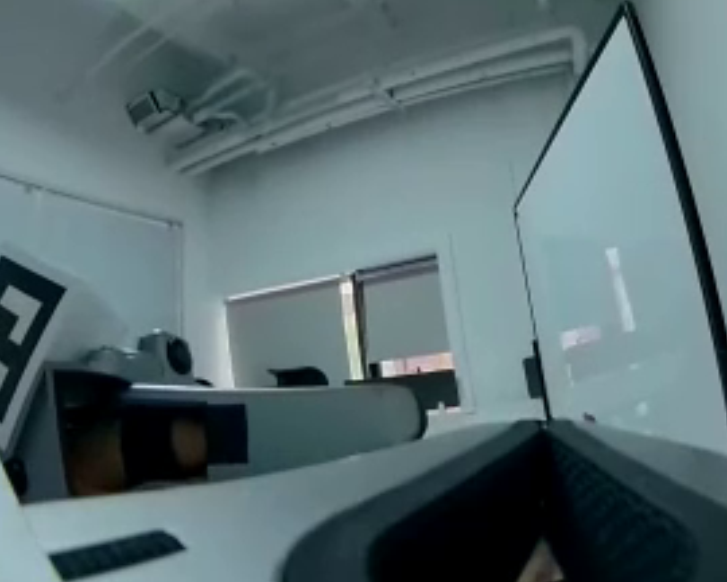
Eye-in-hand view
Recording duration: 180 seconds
- In this picture, how far from the camera is the spot at pixel (609, 273)? Use feet.
- 2.3 ft
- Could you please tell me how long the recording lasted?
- 180 seconds
- Give me the direct distance from the spot at pixel (609, 273) to point (467, 173). Use feet.
- 6.2 ft
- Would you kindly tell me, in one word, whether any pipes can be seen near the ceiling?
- Yes
- Which is nearest the camera out of point (181, 200) and point (386, 101)?
- point (386, 101)
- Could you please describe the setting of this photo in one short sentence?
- It is an indoor room with pale walls that looks like an office or lab.
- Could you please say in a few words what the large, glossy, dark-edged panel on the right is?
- A whiteboard
